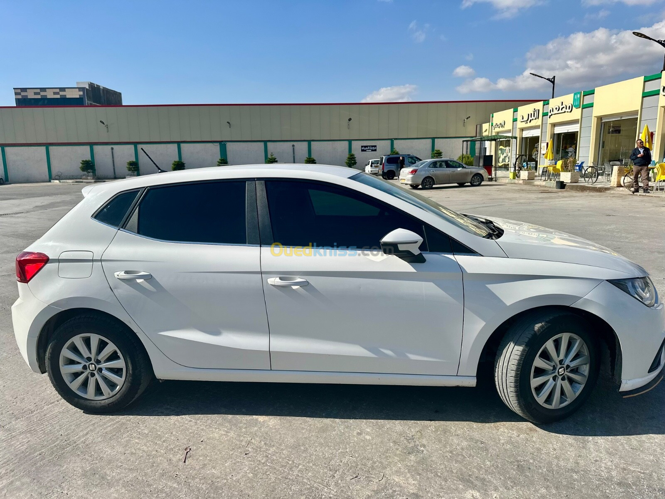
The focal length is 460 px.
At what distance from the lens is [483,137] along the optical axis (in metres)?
29.3

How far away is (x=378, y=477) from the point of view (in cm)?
252

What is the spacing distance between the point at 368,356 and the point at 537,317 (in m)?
1.06

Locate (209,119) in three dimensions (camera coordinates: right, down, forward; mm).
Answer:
(-12077, -12813, 45531)

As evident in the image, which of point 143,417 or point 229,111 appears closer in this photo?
point 143,417

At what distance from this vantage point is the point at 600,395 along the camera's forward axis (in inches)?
130

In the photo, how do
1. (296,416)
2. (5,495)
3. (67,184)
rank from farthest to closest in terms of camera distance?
(67,184), (296,416), (5,495)

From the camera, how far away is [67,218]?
3.22 metres

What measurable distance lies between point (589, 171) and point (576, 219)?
1563 cm

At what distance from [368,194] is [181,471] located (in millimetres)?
1979

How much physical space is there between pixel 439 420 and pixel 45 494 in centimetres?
231

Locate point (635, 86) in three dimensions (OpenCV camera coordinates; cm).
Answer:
(1404, -756, 2147)

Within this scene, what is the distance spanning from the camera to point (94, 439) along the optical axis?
295cm

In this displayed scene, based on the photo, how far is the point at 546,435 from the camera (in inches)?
113

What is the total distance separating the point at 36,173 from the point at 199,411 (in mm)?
52622

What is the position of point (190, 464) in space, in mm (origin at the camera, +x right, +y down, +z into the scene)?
(-818, 1239, 2668)

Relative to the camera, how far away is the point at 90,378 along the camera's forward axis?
3.16 m

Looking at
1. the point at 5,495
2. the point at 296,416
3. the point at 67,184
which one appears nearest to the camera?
the point at 5,495

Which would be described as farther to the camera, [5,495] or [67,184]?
[67,184]

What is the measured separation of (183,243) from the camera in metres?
3.03

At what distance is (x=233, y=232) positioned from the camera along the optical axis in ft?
9.93

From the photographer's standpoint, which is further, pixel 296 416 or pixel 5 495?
pixel 296 416

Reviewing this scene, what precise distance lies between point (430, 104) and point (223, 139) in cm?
2053
